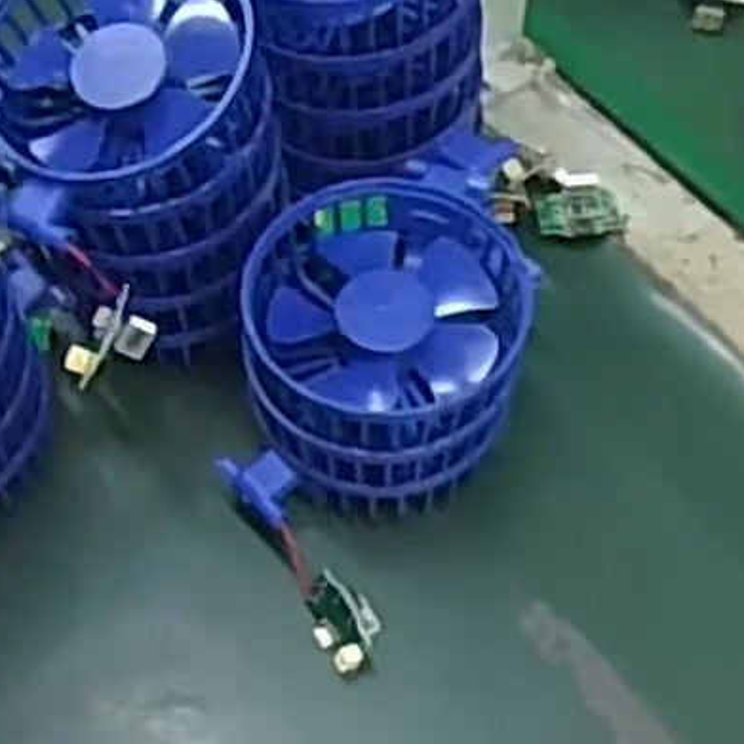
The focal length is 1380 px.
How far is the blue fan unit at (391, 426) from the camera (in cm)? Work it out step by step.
Edge pixels: (536, 262), (316, 642)
Physical size ≈ 14.5 cm
Size in the image = sqrt((536 - 316)^2 + (642 - 262)^2) = 439 px
Depth = focal length * physical size / size in the image = 1380 * 14.5 / 439 = 45.6 cm
